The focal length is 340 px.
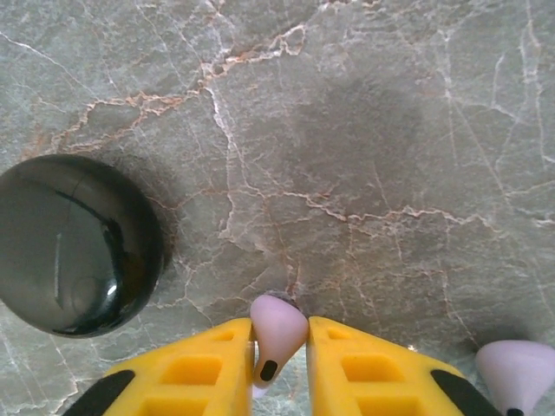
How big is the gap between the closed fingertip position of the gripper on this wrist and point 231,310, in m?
0.016

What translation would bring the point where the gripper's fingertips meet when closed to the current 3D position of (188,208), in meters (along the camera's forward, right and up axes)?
(0.000, -0.026, 0.034)

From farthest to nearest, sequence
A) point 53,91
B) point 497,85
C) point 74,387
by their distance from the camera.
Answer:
point 74,387 > point 53,91 > point 497,85

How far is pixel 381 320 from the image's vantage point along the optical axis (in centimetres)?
8.9

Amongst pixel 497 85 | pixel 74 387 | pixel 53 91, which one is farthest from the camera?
pixel 74 387

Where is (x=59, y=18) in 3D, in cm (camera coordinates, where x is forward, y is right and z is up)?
(8.9, -5.9, 5.0)

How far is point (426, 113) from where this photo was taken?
0.076 m

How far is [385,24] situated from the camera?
0.074 metres

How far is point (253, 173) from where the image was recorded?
8.8 cm

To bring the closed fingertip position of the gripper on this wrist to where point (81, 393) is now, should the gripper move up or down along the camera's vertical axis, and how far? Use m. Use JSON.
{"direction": "down", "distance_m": 0.030}

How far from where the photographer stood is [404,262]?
0.277ft

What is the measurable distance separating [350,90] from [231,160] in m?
0.034

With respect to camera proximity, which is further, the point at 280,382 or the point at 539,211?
the point at 280,382

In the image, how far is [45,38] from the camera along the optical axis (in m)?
0.091

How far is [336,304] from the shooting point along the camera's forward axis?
0.297ft

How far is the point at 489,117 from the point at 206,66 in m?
0.067

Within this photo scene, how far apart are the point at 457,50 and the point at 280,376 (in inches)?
3.77

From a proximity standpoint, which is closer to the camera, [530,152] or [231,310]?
[530,152]

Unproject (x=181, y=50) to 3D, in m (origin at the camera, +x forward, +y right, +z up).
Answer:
(0.085, -0.025, 0.039)

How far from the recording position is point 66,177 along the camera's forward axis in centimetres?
7.8

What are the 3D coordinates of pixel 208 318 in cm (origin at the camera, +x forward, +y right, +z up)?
(10.0, -2.1, -3.3)

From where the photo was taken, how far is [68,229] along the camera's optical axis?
7.9 cm

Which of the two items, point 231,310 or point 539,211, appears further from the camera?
point 231,310

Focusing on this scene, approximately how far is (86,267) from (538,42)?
11.1 cm

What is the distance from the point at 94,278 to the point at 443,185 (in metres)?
0.085

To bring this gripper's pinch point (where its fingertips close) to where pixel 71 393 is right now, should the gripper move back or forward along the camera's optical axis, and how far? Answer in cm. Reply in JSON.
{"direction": "forward", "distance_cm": 2.5}

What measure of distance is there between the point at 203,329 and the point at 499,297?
0.080 m
